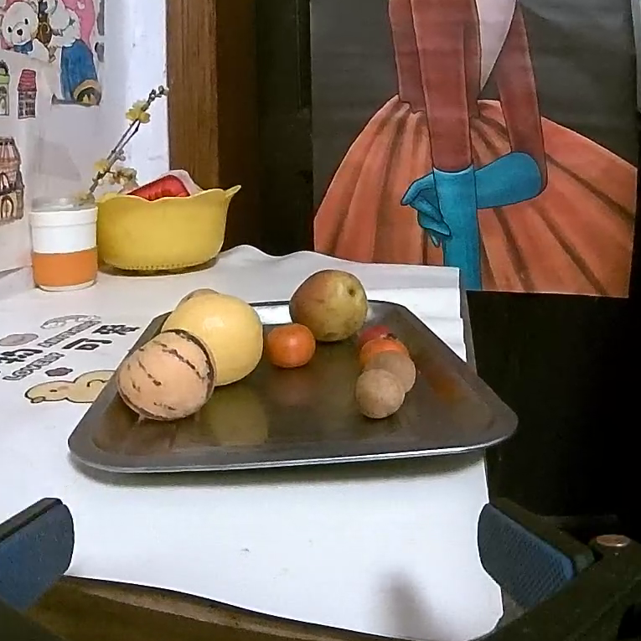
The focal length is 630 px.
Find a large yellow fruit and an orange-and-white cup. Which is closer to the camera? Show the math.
Large yellow fruit: pixel (224, 322), depth ≈ 36.5 cm
Orange-and-white cup: pixel (60, 227), depth ≈ 68.9 cm
Depths: 36.5 < 68.9
Closer: large yellow fruit
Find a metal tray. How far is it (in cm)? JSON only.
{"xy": [284, 416], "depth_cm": 33.8}
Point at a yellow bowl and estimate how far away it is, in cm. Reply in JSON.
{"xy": [177, 230], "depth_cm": 75.9}
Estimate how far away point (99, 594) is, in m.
0.19
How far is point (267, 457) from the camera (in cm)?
26.1
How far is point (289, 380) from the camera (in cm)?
39.2
